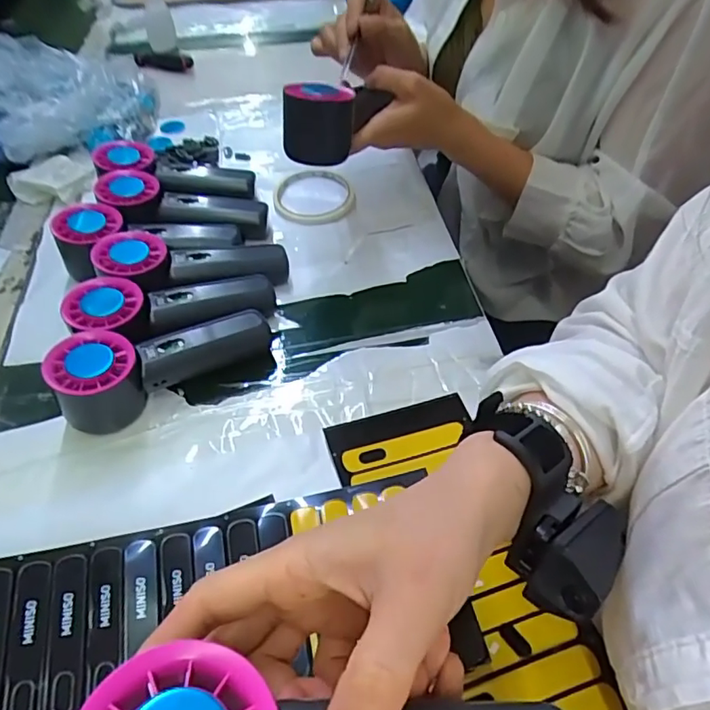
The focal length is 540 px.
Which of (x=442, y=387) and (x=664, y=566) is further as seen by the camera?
(x=442, y=387)

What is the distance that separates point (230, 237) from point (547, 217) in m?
0.300

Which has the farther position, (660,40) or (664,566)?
(660,40)

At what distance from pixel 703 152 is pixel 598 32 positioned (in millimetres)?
133

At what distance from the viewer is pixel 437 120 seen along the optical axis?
0.476 m

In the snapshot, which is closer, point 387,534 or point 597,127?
point 387,534

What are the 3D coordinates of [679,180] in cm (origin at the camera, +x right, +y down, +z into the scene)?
(27.8, -15.0, 46.2)

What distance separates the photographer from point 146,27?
0.824 m

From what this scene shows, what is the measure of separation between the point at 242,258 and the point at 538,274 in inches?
14.78

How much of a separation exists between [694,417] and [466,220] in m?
0.393

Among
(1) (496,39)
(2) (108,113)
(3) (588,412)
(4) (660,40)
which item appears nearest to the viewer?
(3) (588,412)

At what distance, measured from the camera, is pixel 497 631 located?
0.297 metres

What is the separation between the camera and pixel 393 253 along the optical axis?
20.51 inches

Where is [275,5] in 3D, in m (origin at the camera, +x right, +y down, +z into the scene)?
(-0.135, -0.594, 0.914)

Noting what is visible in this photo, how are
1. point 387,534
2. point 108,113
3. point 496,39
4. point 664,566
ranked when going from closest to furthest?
point 387,534, point 664,566, point 496,39, point 108,113

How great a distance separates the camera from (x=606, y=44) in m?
0.424

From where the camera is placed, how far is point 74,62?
2.229ft

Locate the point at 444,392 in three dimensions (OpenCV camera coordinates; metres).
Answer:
(0.068, 0.029, 0.409)

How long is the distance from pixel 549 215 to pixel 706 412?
0.322 meters

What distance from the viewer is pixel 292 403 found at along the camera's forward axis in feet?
1.333

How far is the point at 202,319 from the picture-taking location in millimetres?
429

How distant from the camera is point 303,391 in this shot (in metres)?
0.413

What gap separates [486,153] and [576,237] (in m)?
0.118
